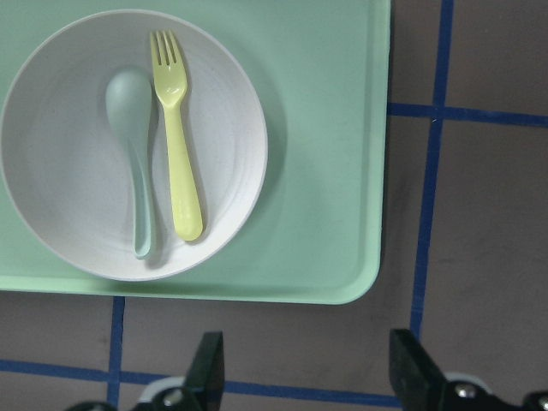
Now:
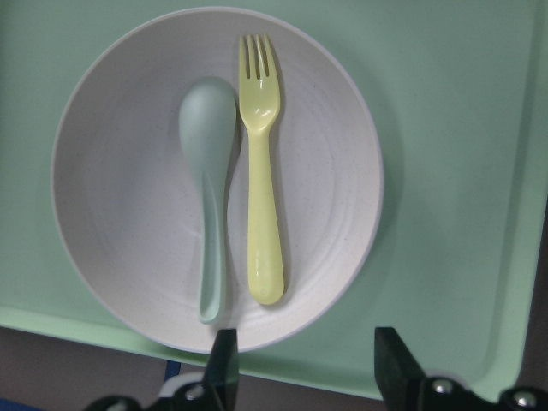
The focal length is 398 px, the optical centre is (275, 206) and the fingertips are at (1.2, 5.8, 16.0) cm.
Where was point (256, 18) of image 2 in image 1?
[161, 18]
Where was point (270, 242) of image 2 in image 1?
[188, 191]
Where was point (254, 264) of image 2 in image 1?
[177, 209]
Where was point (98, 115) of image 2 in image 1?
[36, 99]
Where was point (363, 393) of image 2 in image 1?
[272, 299]
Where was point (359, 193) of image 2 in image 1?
[253, 148]
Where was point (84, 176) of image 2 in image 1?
[27, 152]
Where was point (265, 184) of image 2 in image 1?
[180, 147]
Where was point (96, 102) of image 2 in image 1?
[34, 89]
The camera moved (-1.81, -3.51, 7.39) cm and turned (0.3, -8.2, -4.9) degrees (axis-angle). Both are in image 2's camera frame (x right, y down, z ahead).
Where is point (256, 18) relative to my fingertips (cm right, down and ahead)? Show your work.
Same point in image 1: (161, 18)
Lens distortion: small
Corrected for the turn = (161, 18) rotated by (-0.3, 8.2, 4.9) degrees = (236, 19)
Disparity in x = 236 - 256 = -20 px
Pixels from centre = 236 - 275 = -39 px
Depth = (focal length * move right - pixels from centre * move ahead) / disparity = (398 * (-1.81) - (-39) * 7.39) / (-20) = (-720.38 - (-288.21)) / (-20) = -432.17 / (-20) = 21.6 cm
Right of the camera = (x - centre x) * depth / focal length = (256 - 275) * 21.6 / 398 = -1.0 cm
Down from the camera = (y - centre y) * depth / focal length = (18 - 206) * 21.6 / 398 = -10.2 cm
From the fingertips = (right, down, depth) - fingertips = (-1.0, -10.2, 21.6) - (1.2, 5.8, 16.0) = (-2.2, -16.0, 5.6) cm
Between the fingers? no
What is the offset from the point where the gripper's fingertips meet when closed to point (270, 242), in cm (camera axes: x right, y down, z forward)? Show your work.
Same point in image 1: (188, 191)
Lens distortion: small
Corrected for the turn = (188, 191) rotated by (-0.3, 8.2, 4.9) degrees = (248, 189)
Disparity in y = 189 - 242 = -53 px
Pixels from centre = 189 - 206 = -17 px
Depth = (focal length * move down - pixels from centre * move ahead) / disparity = (398 * (-3.51) - (-17) * 7.39) / (-53) = (-1396.98 - (-125.63)) / (-53) = -1271.35 / (-53) = 24.0 cm
Right of the camera = (x - centre x) * depth / focal length = (270 - 275) * 24.0 / 398 = -0.3 cm
Down from the camera = (y - centre y) * depth / focal length = (242 - 206) * 24.0 / 398 = 2.2 cm
From the fingertips = (right, down, depth) - fingertips = (-0.3, 2.2, 24.0) - (1.2, 5.8, 16.0) = (-1.5, -3.6, 8.0) cm
Between the fingers? no
